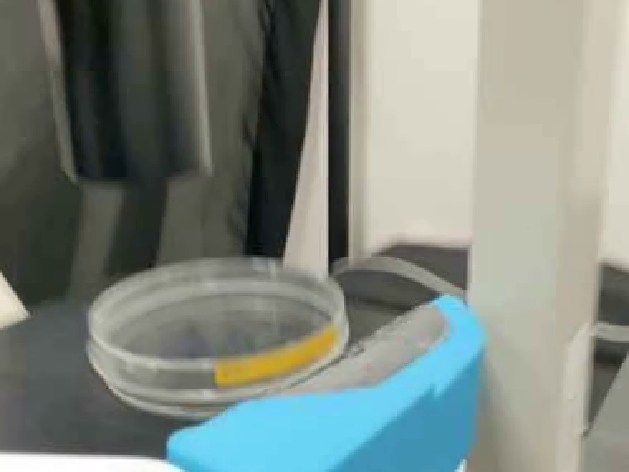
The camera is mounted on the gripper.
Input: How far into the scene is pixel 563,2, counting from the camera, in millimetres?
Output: 144
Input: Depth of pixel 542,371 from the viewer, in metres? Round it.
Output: 0.17
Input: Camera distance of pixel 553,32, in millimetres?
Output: 146
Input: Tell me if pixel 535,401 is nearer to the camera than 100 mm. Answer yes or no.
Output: No
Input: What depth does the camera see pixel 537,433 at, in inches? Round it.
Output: 7
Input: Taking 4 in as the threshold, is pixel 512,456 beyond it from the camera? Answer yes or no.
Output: Yes
